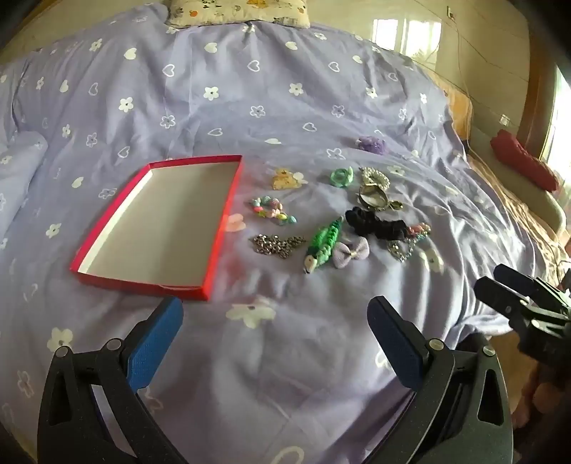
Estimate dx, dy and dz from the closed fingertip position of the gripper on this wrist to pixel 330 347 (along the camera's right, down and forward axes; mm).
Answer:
(45, 56, 29)

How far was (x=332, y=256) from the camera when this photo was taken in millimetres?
239

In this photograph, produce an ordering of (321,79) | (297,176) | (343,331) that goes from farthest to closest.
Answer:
(321,79) > (297,176) > (343,331)

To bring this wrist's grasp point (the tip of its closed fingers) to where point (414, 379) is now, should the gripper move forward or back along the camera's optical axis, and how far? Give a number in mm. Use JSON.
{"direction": "back", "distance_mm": 77}

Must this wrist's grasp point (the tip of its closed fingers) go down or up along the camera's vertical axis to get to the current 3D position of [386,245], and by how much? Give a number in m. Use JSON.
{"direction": "up", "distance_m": 0.021}

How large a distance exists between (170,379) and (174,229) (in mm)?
208

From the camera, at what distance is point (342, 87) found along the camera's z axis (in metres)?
0.533

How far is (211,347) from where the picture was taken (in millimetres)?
150

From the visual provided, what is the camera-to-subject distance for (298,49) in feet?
1.573

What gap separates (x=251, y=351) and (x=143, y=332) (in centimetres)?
10.4

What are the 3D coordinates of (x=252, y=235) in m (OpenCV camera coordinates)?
(-0.030, 0.001, 0.281)

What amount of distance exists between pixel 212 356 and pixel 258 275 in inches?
4.19

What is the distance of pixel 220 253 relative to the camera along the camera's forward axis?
0.839 ft

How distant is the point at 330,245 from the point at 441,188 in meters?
0.370

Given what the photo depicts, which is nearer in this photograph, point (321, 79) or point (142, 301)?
point (142, 301)

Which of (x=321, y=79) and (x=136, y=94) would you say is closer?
(x=136, y=94)

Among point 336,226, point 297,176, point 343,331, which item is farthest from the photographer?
point 297,176

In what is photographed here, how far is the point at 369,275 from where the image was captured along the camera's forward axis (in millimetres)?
226

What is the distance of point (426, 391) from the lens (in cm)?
4.2

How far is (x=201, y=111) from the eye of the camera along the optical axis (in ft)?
1.635

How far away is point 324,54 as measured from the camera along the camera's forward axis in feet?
1.629

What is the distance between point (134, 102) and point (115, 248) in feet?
1.395

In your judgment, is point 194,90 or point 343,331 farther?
point 194,90

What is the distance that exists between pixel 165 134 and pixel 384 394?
639 mm

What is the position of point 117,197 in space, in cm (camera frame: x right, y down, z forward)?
(-27.4, -6.4, 30.7)

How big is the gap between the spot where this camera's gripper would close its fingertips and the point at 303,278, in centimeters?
10.3

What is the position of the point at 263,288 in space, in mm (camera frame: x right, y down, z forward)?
(-12, 55, 223)
